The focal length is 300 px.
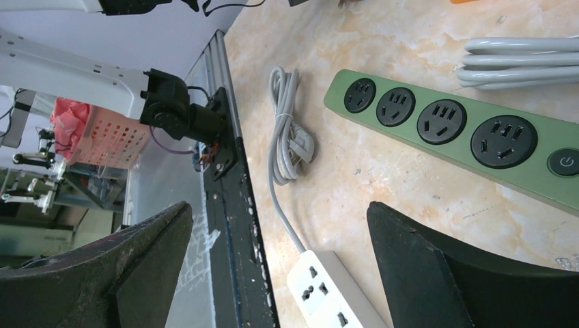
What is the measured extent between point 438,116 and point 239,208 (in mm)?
311

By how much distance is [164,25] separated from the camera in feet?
2.234

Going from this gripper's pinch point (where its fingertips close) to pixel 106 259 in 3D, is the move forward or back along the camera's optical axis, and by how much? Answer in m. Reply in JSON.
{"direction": "back", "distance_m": 0.071}

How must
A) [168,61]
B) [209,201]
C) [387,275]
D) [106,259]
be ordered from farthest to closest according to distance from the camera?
1. [168,61]
2. [209,201]
3. [387,275]
4. [106,259]

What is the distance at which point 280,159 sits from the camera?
13.55 inches

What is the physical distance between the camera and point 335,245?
30.4 cm

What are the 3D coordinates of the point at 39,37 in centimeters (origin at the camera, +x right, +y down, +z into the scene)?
(-54.2, -27.7, 63.2)

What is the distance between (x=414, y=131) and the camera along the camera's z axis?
24.0 cm

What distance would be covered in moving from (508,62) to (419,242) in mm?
165

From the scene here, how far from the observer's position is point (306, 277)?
0.282 metres

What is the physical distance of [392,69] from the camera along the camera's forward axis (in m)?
0.307

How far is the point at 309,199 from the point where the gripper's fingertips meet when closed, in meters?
0.203

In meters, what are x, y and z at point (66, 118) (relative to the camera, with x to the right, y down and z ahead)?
(-0.616, -0.131, 0.806)

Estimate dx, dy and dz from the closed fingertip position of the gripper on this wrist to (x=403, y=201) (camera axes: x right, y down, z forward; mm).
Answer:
(105, 11, 113)

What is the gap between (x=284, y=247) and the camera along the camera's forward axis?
360 millimetres

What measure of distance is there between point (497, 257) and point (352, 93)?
0.239 metres

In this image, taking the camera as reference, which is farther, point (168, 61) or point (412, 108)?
point (168, 61)

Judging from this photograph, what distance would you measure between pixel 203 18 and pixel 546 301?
780 millimetres

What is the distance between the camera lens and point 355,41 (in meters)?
0.357

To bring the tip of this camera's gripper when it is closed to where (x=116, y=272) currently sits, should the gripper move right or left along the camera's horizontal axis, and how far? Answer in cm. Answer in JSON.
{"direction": "left", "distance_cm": 4.4}

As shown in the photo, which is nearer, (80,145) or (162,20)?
(162,20)

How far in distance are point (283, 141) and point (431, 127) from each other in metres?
0.171

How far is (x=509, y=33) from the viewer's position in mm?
231

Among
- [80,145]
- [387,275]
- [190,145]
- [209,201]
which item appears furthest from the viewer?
[80,145]

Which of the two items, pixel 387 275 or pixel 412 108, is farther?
pixel 412 108

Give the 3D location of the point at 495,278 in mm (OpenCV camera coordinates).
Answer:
(42, 23, 60)

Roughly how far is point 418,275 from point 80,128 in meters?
0.971
